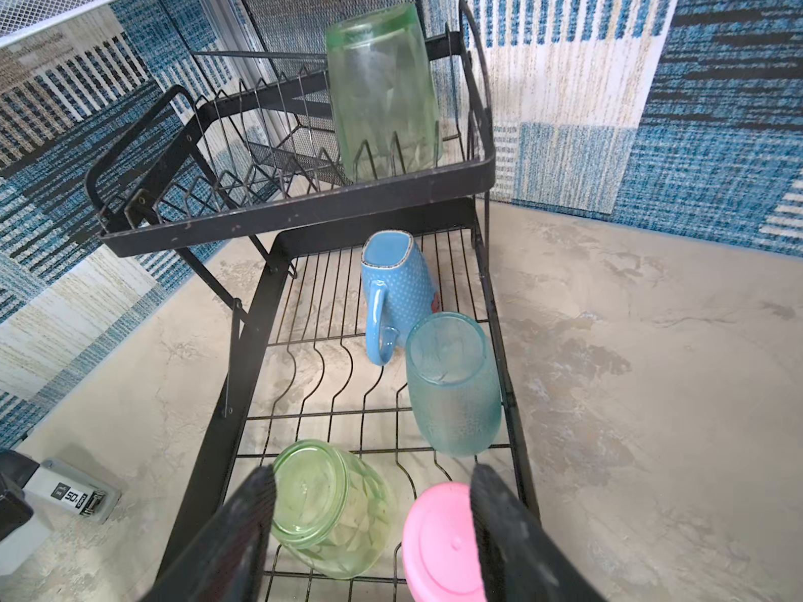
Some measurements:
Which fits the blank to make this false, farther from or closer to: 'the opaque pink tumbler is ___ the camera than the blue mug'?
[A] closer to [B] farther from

B

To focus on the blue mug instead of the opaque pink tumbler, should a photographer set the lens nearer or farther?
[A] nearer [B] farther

B

